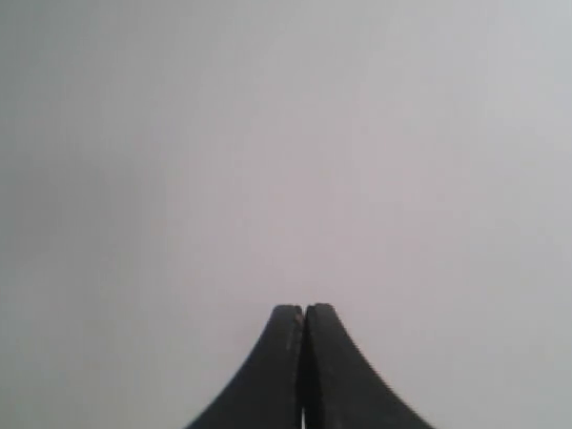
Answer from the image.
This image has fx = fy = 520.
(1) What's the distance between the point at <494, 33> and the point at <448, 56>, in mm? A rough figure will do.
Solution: 37 millimetres
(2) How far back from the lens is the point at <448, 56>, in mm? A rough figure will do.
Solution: 382 millimetres
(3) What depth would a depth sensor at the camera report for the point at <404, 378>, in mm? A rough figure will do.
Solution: 389 millimetres
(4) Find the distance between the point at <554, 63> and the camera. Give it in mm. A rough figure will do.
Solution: 371 millimetres
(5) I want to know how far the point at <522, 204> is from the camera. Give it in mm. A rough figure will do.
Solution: 376 millimetres
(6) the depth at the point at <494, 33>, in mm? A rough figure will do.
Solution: 377 millimetres
